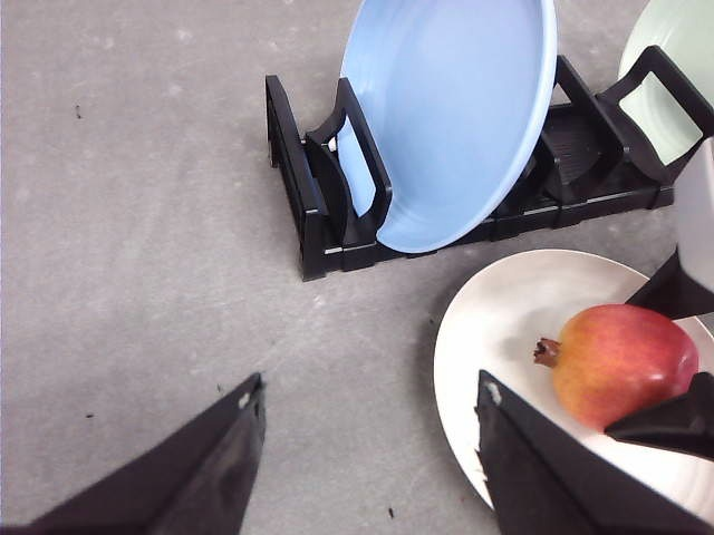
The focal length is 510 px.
- point (x=270, y=107) further than 30 cm from cam
Reply YES or NO.
= YES
- Between point (x=241, y=466) and point (x=121, y=85), which is further from where the shot was taken?
= point (x=121, y=85)
- What is the distance between the camera and point (x=189, y=320) in cm? Leave out the unit.
= 33.4
